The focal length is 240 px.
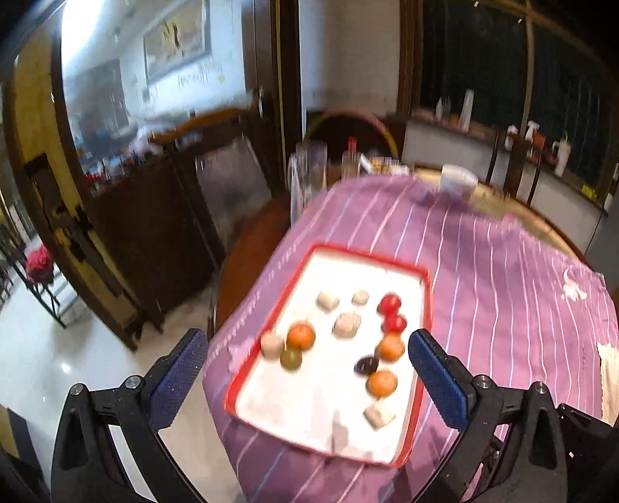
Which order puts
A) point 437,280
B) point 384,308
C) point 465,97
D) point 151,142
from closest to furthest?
point 384,308 → point 437,280 → point 151,142 → point 465,97

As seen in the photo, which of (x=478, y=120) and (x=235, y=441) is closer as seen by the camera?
(x=235, y=441)

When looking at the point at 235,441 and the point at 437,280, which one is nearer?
the point at 235,441

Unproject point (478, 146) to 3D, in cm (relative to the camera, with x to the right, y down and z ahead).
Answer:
(112.1, -75.2, 113.2)

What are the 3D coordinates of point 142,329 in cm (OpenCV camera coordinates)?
(-98.1, 41.2, 111.4)

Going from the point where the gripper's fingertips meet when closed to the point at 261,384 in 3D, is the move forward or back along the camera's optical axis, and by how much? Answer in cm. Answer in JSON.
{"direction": "forward", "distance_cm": 12.4}

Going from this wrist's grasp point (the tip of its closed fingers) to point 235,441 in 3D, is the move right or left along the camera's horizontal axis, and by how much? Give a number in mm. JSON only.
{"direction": "left", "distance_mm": 87}

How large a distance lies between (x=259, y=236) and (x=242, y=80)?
4.130 ft

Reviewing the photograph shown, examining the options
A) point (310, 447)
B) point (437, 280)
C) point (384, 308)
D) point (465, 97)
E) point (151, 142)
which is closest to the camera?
point (310, 447)

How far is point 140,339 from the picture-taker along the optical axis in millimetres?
1070

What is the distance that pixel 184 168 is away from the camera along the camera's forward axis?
0.518 m

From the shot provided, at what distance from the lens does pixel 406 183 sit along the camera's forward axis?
0.493 meters

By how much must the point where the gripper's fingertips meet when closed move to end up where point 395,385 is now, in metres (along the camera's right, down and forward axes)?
(0.099, 0.107, 0.099)

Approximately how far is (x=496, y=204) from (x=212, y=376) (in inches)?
37.57

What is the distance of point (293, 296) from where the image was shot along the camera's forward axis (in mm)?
353

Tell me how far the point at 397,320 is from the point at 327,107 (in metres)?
1.814

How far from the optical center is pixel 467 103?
3.413ft

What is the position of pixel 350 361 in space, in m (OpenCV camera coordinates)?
(0.053, 0.126, 0.274)

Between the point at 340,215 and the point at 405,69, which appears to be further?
the point at 405,69

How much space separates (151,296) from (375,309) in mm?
1167

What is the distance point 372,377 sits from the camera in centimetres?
23.7

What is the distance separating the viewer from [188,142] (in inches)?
19.89

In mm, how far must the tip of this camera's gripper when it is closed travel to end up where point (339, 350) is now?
180

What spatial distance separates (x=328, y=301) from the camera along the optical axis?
0.327 meters

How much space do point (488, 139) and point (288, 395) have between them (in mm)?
1719

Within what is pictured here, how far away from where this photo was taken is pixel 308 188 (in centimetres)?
60.9

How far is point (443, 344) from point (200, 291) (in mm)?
1343
